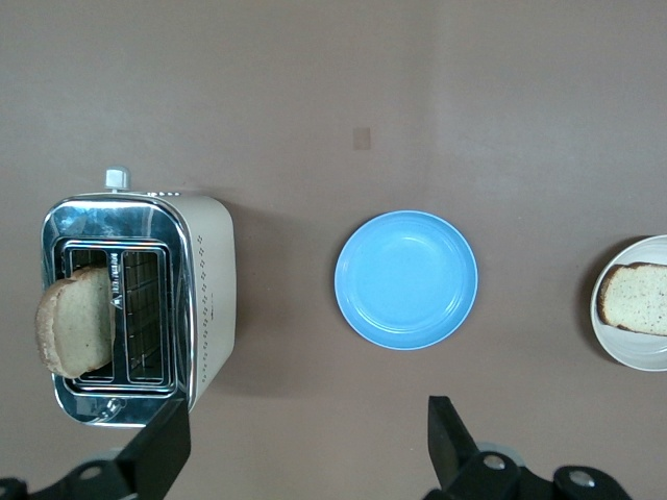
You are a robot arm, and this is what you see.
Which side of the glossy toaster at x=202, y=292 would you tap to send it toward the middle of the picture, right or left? left
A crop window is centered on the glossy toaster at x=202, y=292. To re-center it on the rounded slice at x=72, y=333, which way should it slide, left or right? left
